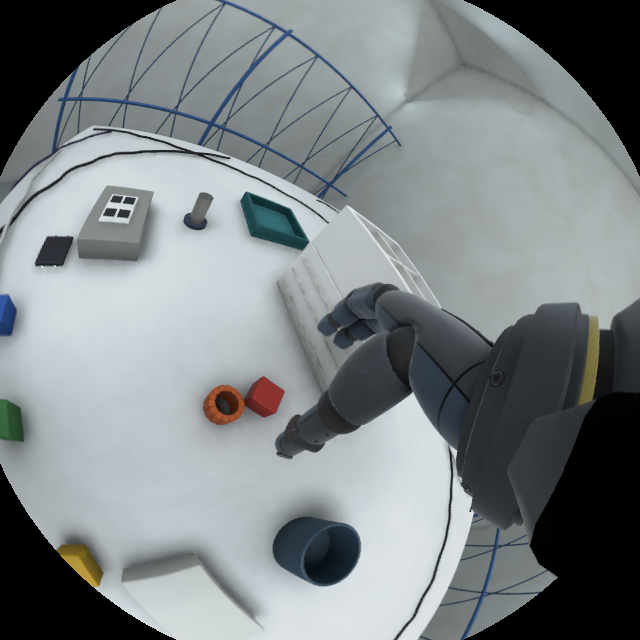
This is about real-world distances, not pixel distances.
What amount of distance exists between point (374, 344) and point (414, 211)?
1.58m

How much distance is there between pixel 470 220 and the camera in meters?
1.02

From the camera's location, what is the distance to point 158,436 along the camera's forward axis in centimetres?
11.6

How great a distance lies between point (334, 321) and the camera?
0.17 m

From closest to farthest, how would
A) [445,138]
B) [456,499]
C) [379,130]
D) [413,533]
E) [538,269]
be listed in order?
1. [413,533]
2. [456,499]
3. [538,269]
4. [445,138]
5. [379,130]

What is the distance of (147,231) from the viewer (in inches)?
7.75

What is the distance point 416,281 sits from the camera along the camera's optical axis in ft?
1.09

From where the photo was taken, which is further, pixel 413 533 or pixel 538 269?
pixel 538 269

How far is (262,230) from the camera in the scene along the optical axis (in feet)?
1.12

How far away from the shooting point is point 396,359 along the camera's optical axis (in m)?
0.07

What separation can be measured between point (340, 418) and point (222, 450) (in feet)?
0.45

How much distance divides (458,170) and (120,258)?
1781 millimetres

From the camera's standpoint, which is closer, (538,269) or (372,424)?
(372,424)

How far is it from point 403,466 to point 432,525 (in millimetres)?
178

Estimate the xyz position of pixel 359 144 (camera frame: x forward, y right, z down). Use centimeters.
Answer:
(153.2, 38.4, -170.5)

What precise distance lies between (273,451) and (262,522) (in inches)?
2.98

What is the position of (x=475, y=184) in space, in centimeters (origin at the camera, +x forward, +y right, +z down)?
(94.6, 105.3, -91.8)

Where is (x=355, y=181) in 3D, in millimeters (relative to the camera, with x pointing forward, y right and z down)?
(1594, 318, -1239)

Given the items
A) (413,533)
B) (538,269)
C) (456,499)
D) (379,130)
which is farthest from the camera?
(379,130)

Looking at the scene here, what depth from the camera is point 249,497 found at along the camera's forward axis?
0.13m

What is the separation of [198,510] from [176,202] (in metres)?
0.41

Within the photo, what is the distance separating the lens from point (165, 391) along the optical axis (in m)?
0.14
